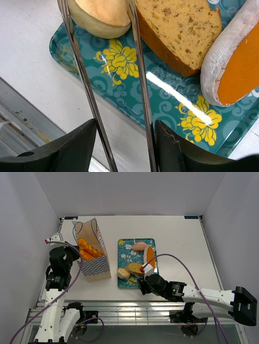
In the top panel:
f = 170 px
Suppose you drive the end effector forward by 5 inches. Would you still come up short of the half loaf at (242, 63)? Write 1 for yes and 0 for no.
0
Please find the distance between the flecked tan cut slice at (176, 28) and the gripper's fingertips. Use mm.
approx. 122 millimetres
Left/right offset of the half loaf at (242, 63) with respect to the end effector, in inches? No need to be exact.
right by 5 inches
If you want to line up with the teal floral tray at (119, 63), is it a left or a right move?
left
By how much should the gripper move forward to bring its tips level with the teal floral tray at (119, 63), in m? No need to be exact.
approx. 0.10 metres
